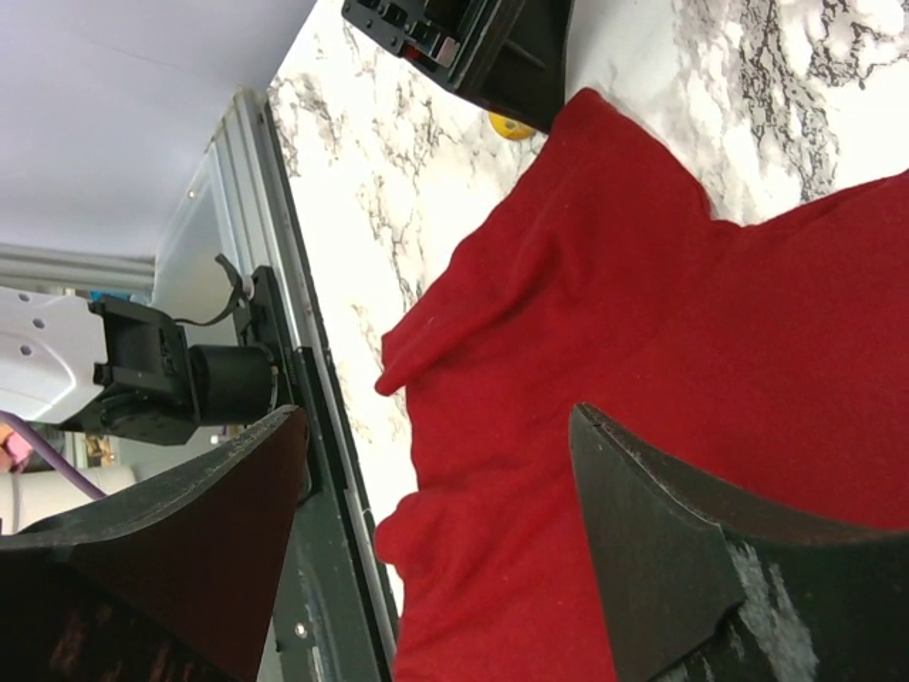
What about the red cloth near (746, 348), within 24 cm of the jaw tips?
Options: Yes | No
Yes
